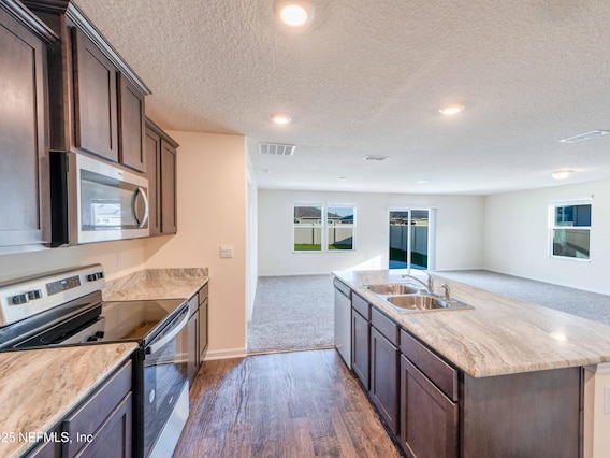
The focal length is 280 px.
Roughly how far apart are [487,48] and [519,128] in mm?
1631

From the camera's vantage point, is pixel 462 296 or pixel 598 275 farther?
pixel 598 275

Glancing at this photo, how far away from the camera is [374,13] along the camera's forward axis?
1.26 metres

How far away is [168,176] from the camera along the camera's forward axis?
9.11ft

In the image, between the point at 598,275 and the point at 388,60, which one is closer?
the point at 388,60

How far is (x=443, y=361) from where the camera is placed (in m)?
1.31

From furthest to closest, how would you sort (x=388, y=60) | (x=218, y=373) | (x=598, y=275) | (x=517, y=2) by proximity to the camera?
(x=598, y=275), (x=218, y=373), (x=388, y=60), (x=517, y=2)

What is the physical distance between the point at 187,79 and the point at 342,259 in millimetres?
6627

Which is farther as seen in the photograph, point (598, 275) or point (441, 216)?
point (441, 216)

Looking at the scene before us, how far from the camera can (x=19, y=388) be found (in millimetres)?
1066

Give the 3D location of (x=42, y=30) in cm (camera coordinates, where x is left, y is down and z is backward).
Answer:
(109, -82, -125)

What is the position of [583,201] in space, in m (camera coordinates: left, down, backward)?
(-6.04, -0.59, -5.83)

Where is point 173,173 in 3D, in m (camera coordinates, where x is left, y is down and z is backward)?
(1.30, -0.55, -2.92)

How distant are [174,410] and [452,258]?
28.2 ft

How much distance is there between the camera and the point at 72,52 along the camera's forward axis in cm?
135

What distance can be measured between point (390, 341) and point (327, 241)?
6151 mm

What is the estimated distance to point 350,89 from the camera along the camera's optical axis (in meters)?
1.99

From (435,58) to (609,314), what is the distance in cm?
544

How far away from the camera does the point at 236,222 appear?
10.2 feet

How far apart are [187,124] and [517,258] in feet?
28.0

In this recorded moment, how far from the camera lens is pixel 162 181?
8.69 ft

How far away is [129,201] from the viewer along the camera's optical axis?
1.84 m

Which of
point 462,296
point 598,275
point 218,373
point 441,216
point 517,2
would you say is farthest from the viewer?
point 441,216
